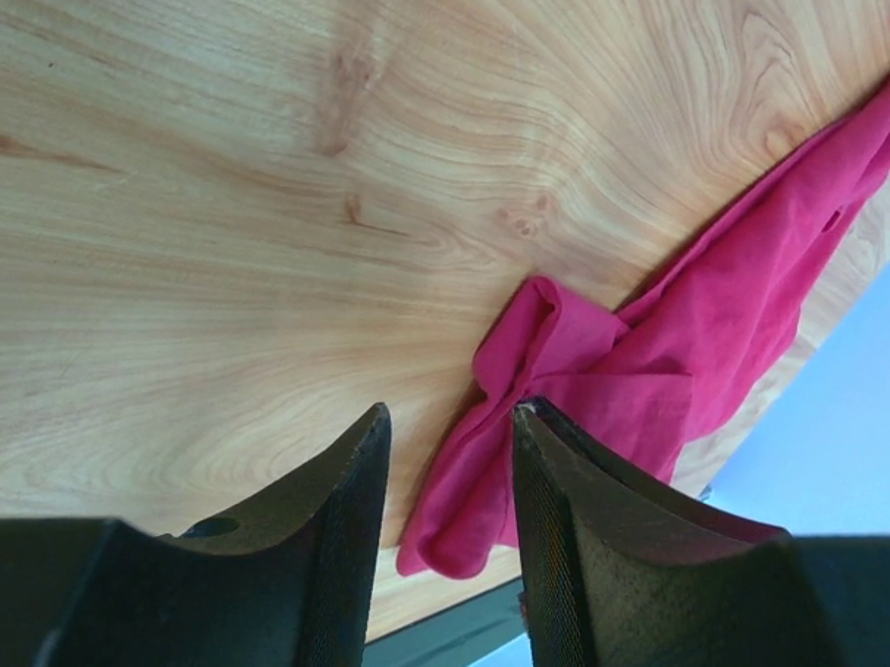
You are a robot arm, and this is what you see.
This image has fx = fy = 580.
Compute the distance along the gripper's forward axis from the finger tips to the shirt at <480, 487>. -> 0.040 metres
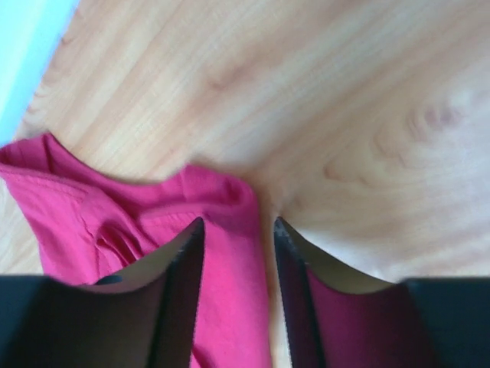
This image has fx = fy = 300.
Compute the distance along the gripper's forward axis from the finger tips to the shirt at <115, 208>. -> 0.033 metres
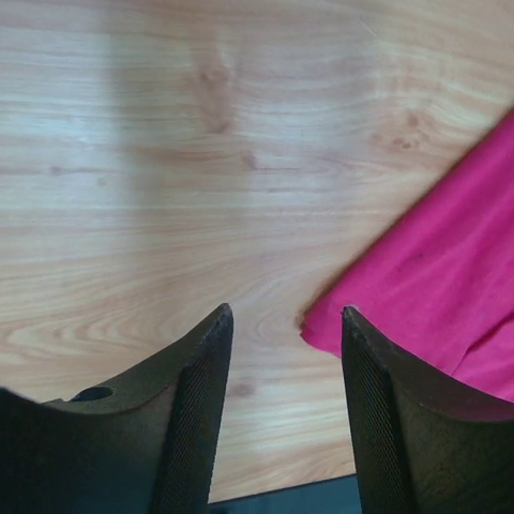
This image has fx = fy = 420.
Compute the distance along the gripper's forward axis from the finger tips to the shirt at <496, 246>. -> 0.083 metres
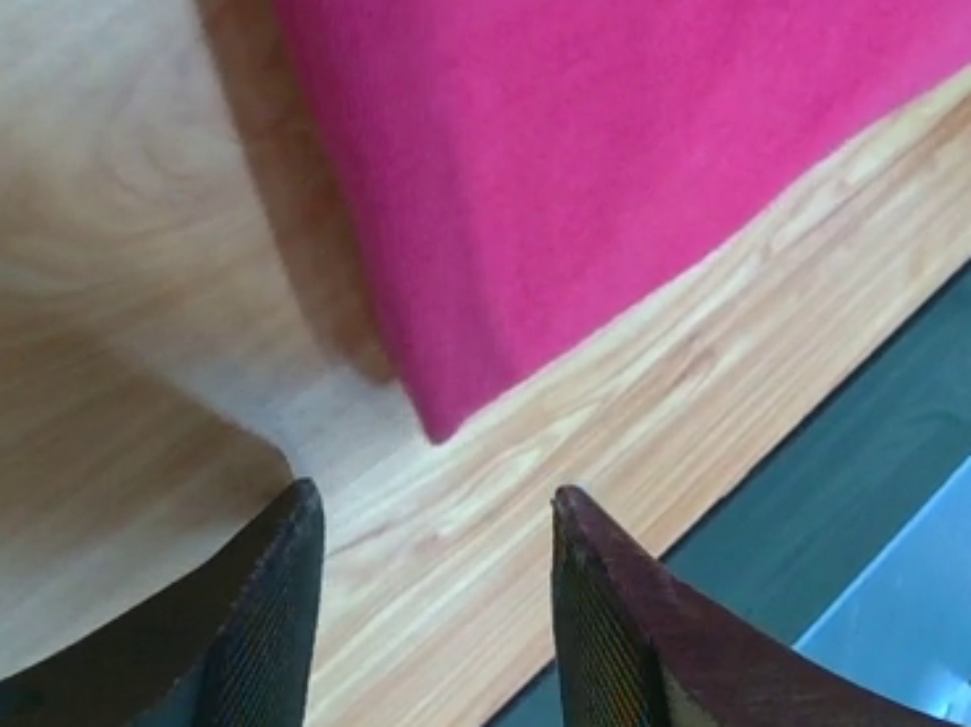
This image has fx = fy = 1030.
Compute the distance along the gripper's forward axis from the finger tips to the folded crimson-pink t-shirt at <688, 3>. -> 0.041 metres
